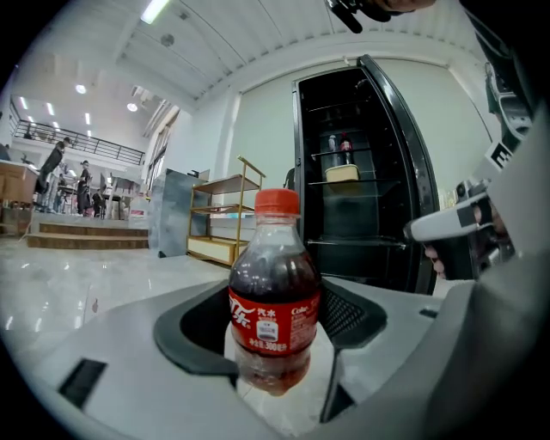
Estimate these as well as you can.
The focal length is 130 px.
is pixel [178, 264] closer than 40 centimeters to the camera
Answer:
no
What's the length of the vector from pixel [275, 109] to pixel [298, 303]?
Answer:
198.4 centimeters
Please report the distance between the lens and pixel [259, 125].
Answer:
150.1 centimeters
